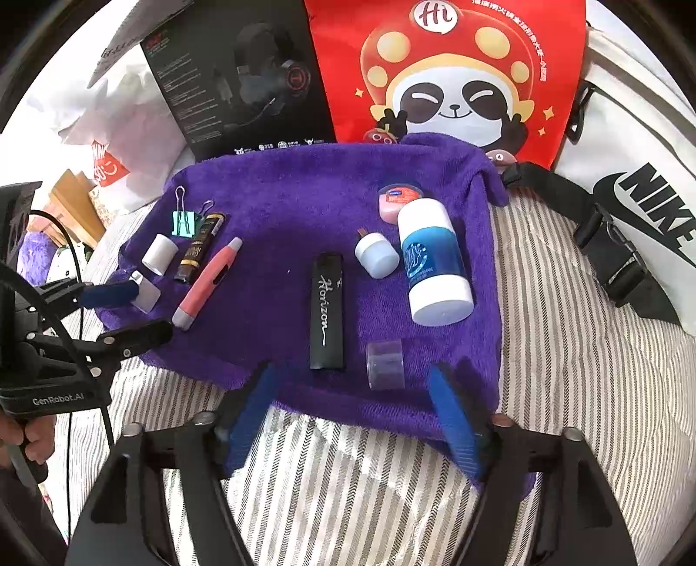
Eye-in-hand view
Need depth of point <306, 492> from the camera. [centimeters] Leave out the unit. 12.3
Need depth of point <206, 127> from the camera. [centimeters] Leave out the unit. 24.7
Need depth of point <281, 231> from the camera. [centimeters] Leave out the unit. 21.5
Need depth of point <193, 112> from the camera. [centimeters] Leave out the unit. 22.5
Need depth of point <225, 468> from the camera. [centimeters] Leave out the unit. 5.8
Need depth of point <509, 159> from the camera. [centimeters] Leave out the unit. 20.1
